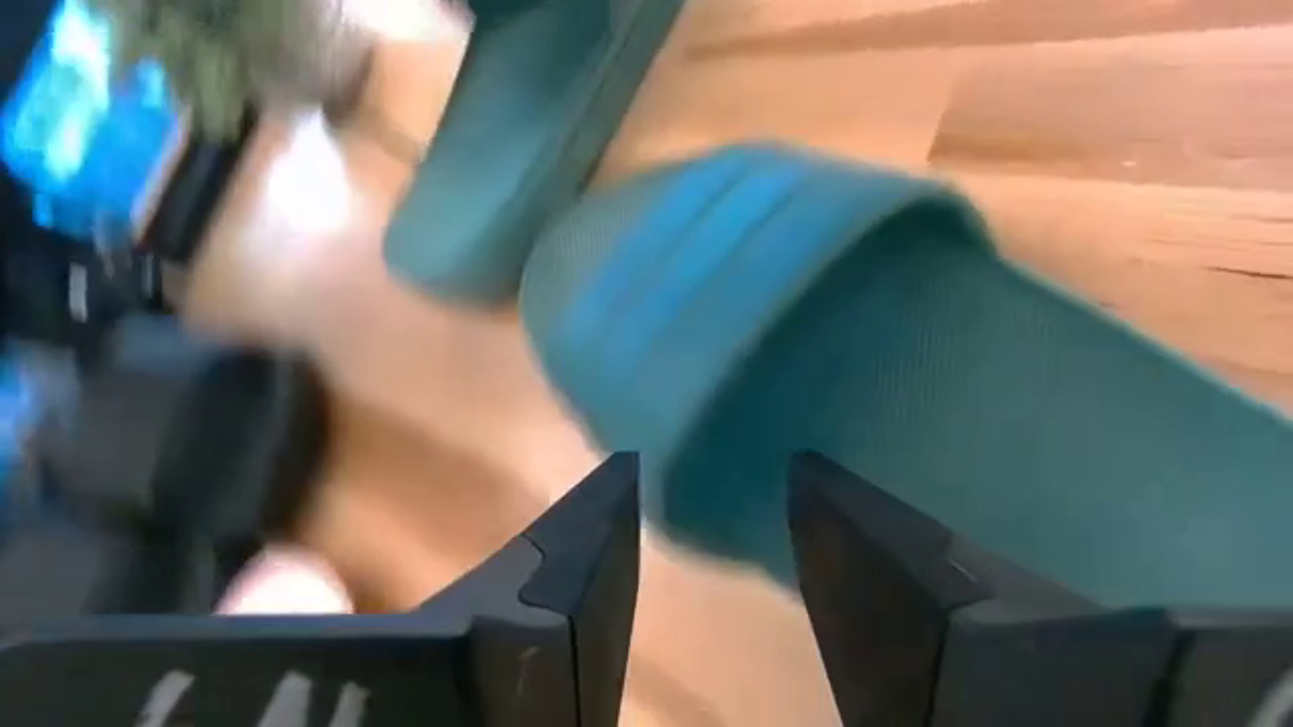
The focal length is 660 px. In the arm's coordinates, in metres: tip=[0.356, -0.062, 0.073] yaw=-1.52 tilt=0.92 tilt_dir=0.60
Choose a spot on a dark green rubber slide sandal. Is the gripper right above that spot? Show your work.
Dark green rubber slide sandal: at (558, 51)
Spot straight below the gripper: (879, 537)
Error right in the image ≈ -0.101 m
Error up in the image ≈ 0.209 m
Image right, in the arm's axes = (cos(yaw), sin(yaw)) = (cos(-1.52), sin(-1.52)) = (0.051, -0.999)
Image up, in the arm's axes = (-sin(yaw), cos(yaw)) = (0.999, 0.051)
Move = error right × image right + error up × image up = -0.101 × (0.051, -0.999) + 0.209 × (0.999, 0.051) = (0.204, 0.112) m
New position = tip + move = (0.356, -0.062) + (0.204, 0.112) = (0.560, 0.050) m
Length of the move = √(0.204² + 0.112²) = 0.233 m
Lined up (within 0.02 m)? 0.233 ≥ 0.02, so no
